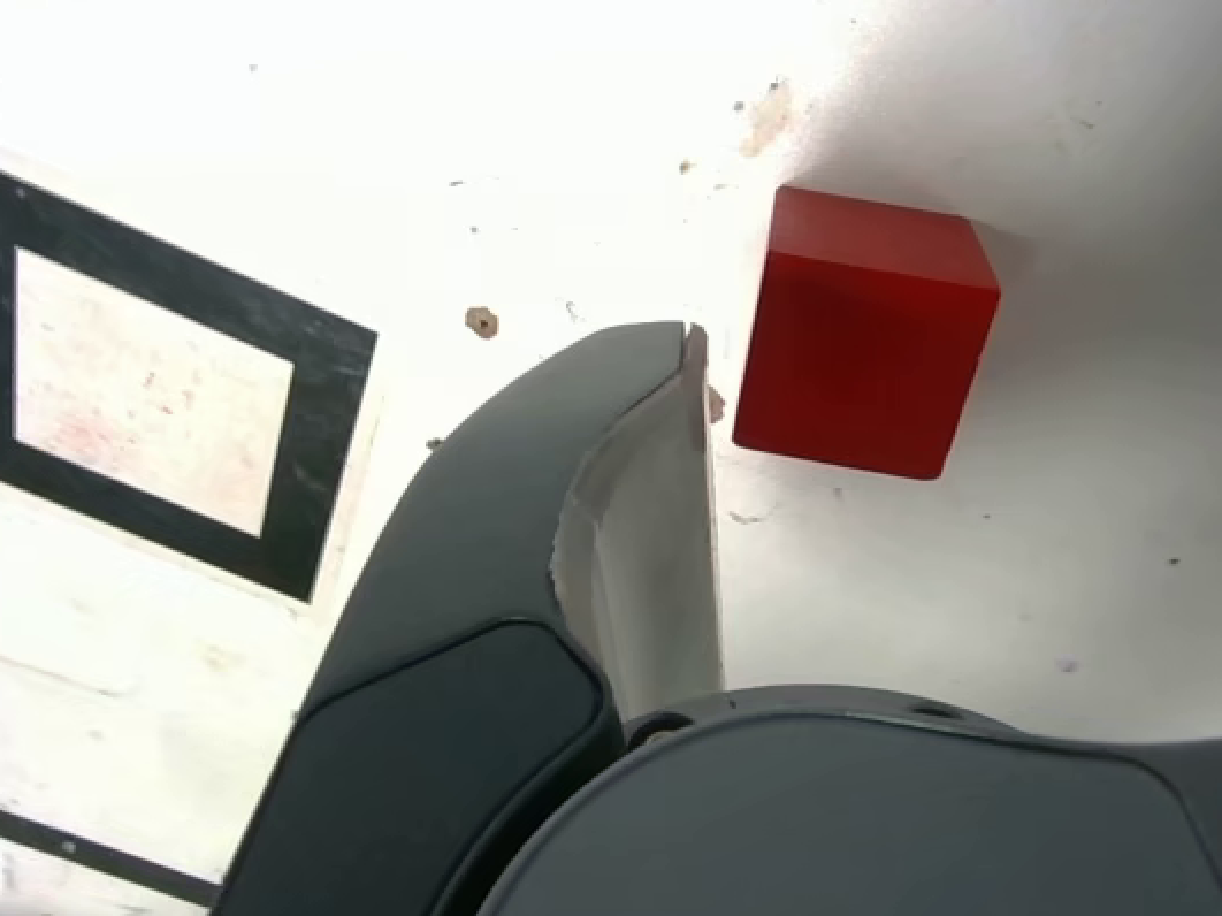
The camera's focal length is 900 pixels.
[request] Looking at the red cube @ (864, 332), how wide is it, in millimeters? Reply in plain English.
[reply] The physical width of the red cube @ (864, 332) comes out to 40 millimeters.
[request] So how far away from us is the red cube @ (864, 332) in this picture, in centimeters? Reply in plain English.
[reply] The distance from the camera to the red cube @ (864, 332) is 15.6 centimeters.
